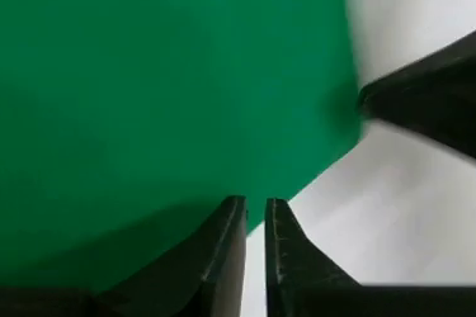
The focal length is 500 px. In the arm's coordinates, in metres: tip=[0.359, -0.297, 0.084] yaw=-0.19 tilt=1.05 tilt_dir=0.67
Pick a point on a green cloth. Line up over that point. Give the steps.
Green cloth: pixel (113, 28)
Where the gripper would land: (169, 187)
Gap right in the picture ≈ -0.020 m
Gap up in the picture ≈ 0.053 m
Picture right, in the arm's axes = (cos(yaw), sin(yaw)) = (cos(-0.19), sin(-0.19)) = (0.982, -0.189)
Picture up, in the arm's axes = (-sin(yaw), cos(yaw)) = (0.189, 0.982)
Move = gap right × picture right + gap up × picture up = -0.020 × (0.982, -0.189) + 0.053 × (0.189, 0.982) = (-0.010, 0.056) m
Goal = tip + move = (0.359, -0.297) + (-0.010, 0.056) = (0.349, -0.241) m
Distance to move = √((-0.010)² + 0.056²) = 0.057 m
Lined up already (within 0.02 m)? 0.057 ≥ 0.02, so no
